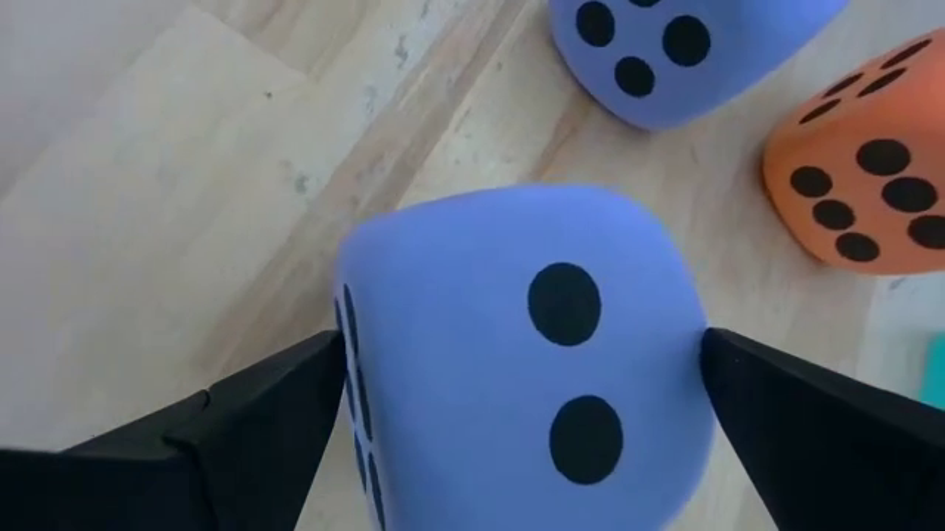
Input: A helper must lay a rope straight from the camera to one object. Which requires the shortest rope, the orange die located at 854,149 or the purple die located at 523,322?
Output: the purple die
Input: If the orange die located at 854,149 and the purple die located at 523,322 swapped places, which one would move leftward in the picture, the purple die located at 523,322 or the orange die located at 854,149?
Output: the orange die
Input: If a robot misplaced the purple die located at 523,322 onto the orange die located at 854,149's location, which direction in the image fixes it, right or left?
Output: left
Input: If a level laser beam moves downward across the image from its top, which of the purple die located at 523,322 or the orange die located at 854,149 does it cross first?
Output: the orange die
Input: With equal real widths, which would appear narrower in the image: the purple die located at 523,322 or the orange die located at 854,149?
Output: the orange die
